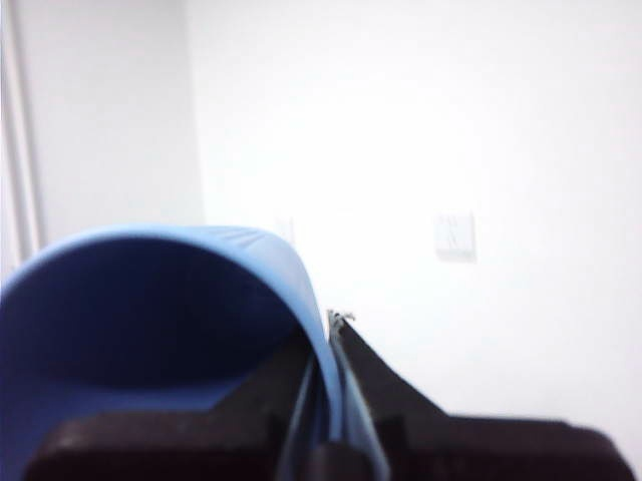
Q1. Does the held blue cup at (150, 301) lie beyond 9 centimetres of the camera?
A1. yes

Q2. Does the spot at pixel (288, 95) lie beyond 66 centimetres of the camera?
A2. yes

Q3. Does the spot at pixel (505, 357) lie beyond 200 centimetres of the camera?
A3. no

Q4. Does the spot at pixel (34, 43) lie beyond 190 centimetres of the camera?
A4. no

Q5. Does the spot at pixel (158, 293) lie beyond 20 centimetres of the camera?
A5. no

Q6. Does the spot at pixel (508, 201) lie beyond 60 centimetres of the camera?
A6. yes

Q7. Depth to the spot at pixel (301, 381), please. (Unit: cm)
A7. 9.1 centimetres

